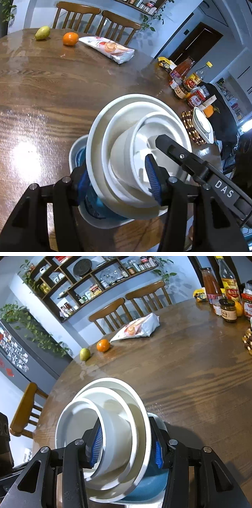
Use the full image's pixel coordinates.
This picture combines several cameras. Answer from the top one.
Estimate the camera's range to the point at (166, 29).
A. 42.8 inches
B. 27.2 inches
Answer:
A
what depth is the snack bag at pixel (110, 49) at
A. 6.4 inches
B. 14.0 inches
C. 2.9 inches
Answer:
B
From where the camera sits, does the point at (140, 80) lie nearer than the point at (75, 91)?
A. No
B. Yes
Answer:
A
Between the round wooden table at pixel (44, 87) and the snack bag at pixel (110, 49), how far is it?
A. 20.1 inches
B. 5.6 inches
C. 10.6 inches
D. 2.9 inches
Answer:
C
